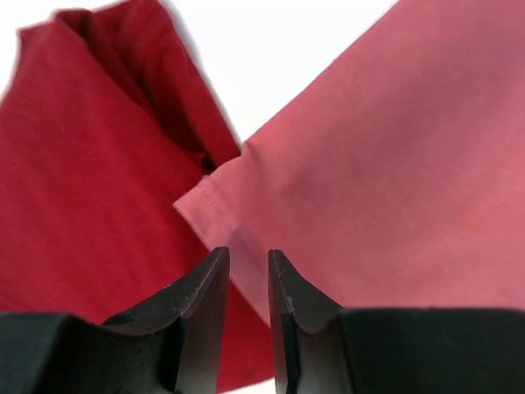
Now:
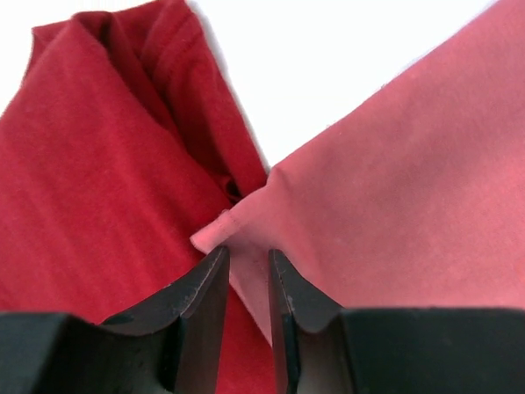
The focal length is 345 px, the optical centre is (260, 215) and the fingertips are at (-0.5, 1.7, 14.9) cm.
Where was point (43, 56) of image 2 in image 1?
[30, 52]
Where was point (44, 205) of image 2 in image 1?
[38, 190]
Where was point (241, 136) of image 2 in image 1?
[213, 115]
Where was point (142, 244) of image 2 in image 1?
[129, 218]
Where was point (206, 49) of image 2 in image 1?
[176, 38]
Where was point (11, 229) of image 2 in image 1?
[9, 218]
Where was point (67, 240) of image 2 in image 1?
[61, 222]
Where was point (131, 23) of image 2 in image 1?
[107, 18]
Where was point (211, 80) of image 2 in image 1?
[182, 65]
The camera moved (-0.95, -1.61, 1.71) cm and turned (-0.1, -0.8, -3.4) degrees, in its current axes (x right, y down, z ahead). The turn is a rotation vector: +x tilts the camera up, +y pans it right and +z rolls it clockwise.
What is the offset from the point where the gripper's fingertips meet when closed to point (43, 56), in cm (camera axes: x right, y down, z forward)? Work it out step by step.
Same point in image 1: (30, 52)
Lens distortion: too large to triangulate
Depth by eye ≈ 13.5 cm
Right of the camera ≈ -8.7 cm
Down from the camera ≈ -6.3 cm
Offset = (right, down, depth) − fingertips = (-8.7, -6.3, 13.5) − (-0.5, 1.7, 14.9) = (-8.2, -8.0, -1.4) cm
If I closed now, would that point be between the fingertips? no
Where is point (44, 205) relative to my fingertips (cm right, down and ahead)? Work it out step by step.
Same point in image 1: (38, 190)
Lens distortion: small
Corrected for the turn = (38, 190) rotated by (0.1, 0.8, 3.4) degrees = (47, 177)
Parallax in y = 177 − 205 = -28 px
Pixels from centre = 177 − 215 = -38 px
Depth = (focal length × move down − pixels from centre × move ahead) / parallax = (345 × (-1.61) − (-38) × 1.71) / (-28) = (-555.45 − (-64.98)) / (-28) = -490.47 / (-28) = 17.5 cm
Right of the camera = (x − centre x) × depth / focal length = (44 − 260) × 17.5 / 345 = -11.0 cm
Down from the camera = (y − centre y) × depth / focal length = (205 − 215) × 17.5 / 345 = -0.5 cm
Offset = (right, down, depth) − fingertips = (-11.0, -0.5, 17.5) − (-0.5, 1.7, 14.9) = (-10.5, -2.2, 2.6) cm
If I closed now, would that point be between the fingertips? no
